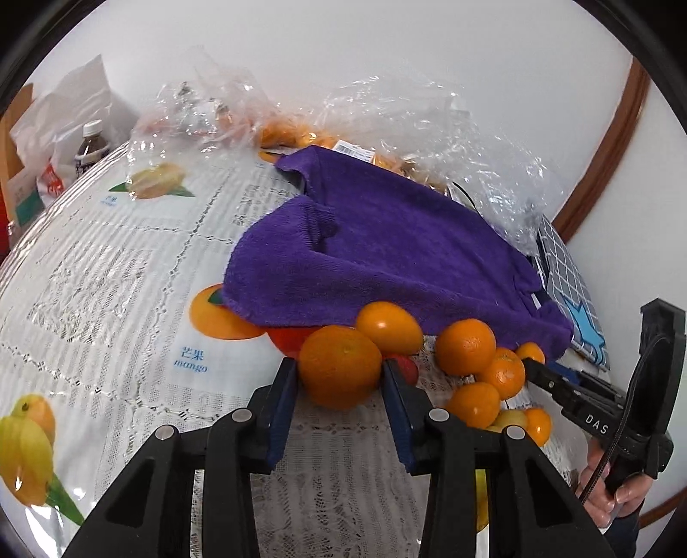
Q: How far does the camera sit from the spot at pixel x=332, y=186?
A: Depth: 27.1cm.
Q: distance camera the spot at pixel x=547, y=374
A: It's 16.2cm away.
Q: How far do you reckon the spot at pixel x=332, y=186 is from the spot at pixel x=167, y=164?
A: About 17.8cm apart.
Q: am i right that the spot at pixel x=348, y=128 is further from camera than the spot at pixel x=475, y=485
A: Yes.
